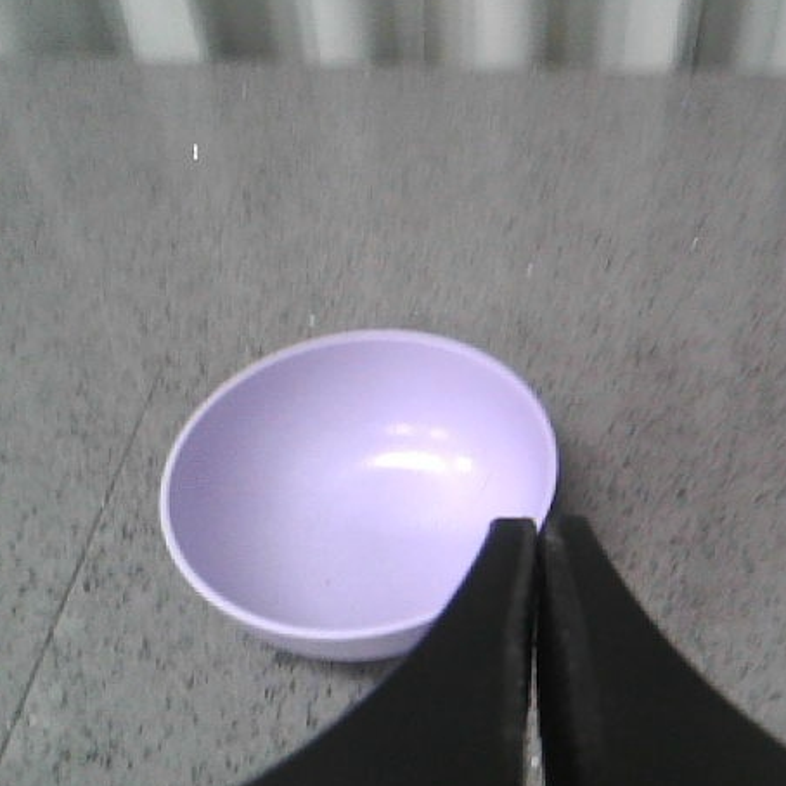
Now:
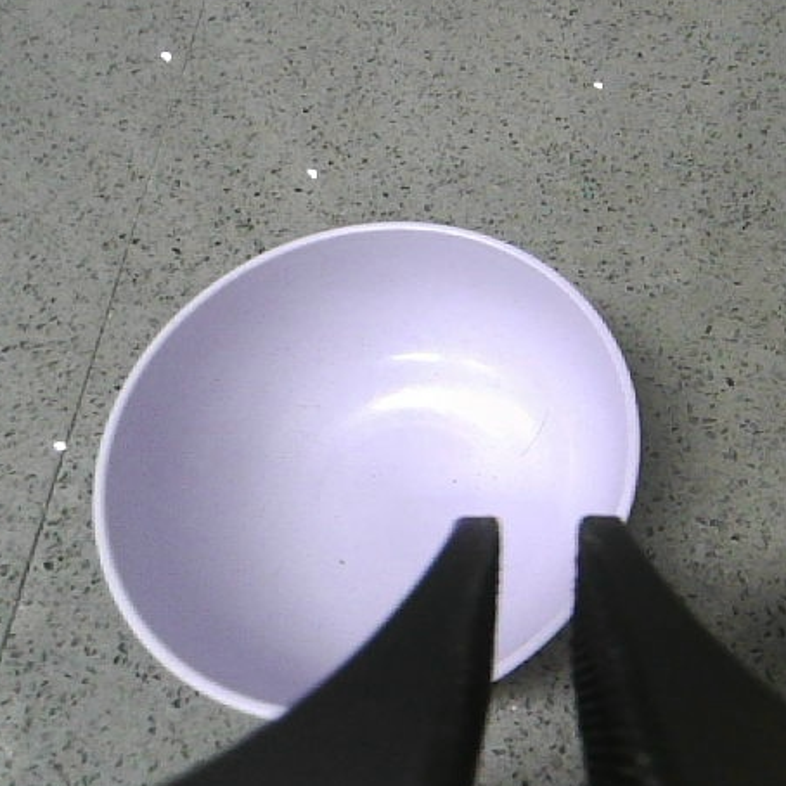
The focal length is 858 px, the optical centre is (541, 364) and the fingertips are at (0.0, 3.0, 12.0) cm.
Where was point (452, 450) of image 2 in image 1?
[417, 504]
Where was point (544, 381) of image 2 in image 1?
[490, 449]
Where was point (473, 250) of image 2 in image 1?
[442, 351]
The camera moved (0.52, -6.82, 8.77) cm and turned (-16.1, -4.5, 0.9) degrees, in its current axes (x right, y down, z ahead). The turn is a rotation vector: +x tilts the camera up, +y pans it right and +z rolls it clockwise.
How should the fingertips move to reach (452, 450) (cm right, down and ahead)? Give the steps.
Match in image 1: (417, 504)
Lens distortion: small
Without the rotation = (417, 504) rotated by (16.1, 4.5, -0.9) degrees = (486, 262)
Disparity in y = 262 - 450 = -188 px
Pixels from centre = 262 - 364 = -102 px
Depth = (focal length × move down - pixels from centre × move ahead) / disparity = (858 × (-6.82) - (-102) × 8.77) / (-188) = (-5851.56 - (-894.54)) / (-188) = -4957.02 / (-188) = 26.4 cm
Right of the camera = (x - centre x) × depth / focal length = (452 - 541) × 26.4 / 858 = -2.7 cm
Down from the camera = (y - centre y) × depth / focal length = (450 - 364) × 26.4 / 858 = 2.6 cm
Offset = (right, down, depth) - fingertips = (-2.7, 2.6, 26.4) - (0.0, 3.0, 12.0) = (-2.7, -0.4, 14.4) cm
Between the fingers? no
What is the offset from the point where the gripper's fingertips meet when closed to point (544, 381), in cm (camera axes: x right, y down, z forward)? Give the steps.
Match in image 1: (490, 449)
Lens distortion: small
Without the rotation = (490, 449) rotated by (16.1, 4.5, -0.9) degrees = (557, 206)
Disparity in y = 206 - 381 = -175 px
Pixels from centre = 206 - 364 = -158 px
Depth = (focal length × move down - pixels from centre × move ahead) / disparity = (858 × (-6.82) - (-158) × 8.77) / (-175) = (-5851.56 - (-1385.66)) / (-175) = -4465.9 / (-175) = 25.5 cm
Right of the camera = (x - centre x) × depth / focal length = (544 - 541) × 25.5 / 858 = 0.1 cm
Down from the camera = (y - centre y) × depth / focal length = (381 - 364) × 25.5 / 858 = 0.5 cm
Offset = (right, down, depth) - fingertips = (0.1, 0.5, 25.5) - (0.0, 3.0, 12.0) = (0.1, -2.5, 13.5) cm
Between the fingers? no
